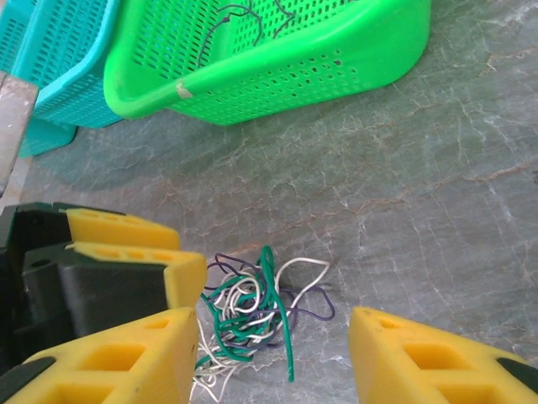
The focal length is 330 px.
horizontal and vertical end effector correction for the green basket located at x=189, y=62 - left: 0.08 m, up: 0.05 m
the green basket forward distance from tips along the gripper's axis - 0.27 m
